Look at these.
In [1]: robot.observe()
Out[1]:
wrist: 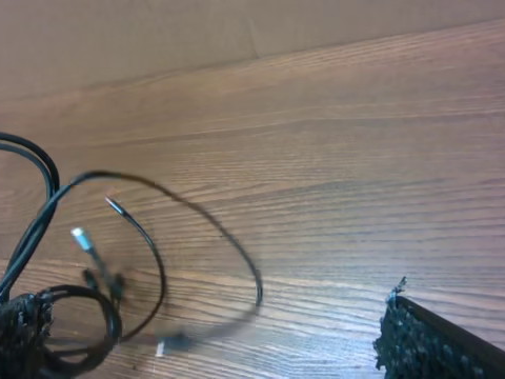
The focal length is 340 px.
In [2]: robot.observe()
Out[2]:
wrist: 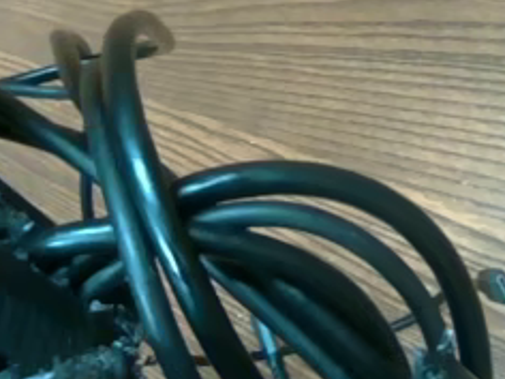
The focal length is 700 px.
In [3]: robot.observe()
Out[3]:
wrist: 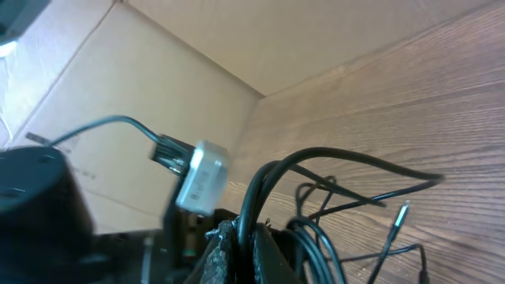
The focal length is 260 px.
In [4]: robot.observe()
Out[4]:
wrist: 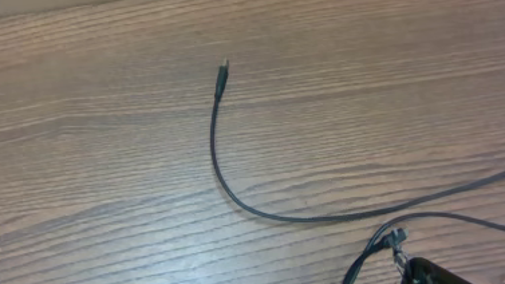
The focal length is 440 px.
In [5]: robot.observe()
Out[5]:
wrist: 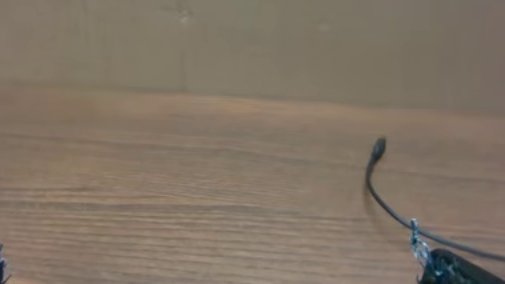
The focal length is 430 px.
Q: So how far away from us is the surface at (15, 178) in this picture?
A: approximately 437 mm
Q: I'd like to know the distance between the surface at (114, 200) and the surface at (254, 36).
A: approximately 305 mm
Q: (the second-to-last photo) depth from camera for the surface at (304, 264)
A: approximately 414 mm
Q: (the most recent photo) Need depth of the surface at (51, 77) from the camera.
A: approximately 660 mm
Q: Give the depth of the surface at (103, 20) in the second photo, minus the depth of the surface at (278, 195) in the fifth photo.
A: 122 mm
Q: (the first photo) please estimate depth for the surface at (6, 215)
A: approximately 521 mm
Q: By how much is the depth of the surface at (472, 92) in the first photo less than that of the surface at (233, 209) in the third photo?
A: 409 mm
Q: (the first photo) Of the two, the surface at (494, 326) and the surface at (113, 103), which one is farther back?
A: the surface at (113, 103)
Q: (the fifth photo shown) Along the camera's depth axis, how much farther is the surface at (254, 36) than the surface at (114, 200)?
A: approximately 183 mm
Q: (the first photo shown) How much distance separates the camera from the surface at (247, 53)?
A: approximately 576 mm
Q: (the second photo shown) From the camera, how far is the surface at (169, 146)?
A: approximately 460 mm
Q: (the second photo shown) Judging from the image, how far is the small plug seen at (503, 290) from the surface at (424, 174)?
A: approximately 73 mm
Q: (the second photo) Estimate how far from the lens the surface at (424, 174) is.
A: approximately 360 mm
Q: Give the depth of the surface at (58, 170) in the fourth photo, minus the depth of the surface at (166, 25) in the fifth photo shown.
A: -177 mm
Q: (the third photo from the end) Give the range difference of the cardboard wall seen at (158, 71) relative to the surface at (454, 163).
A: approximately 610 mm
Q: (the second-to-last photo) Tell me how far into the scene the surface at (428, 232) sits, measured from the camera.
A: approximately 436 mm
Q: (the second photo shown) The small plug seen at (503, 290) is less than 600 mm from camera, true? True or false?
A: true
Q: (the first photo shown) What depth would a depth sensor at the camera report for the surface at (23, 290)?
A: approximately 430 mm
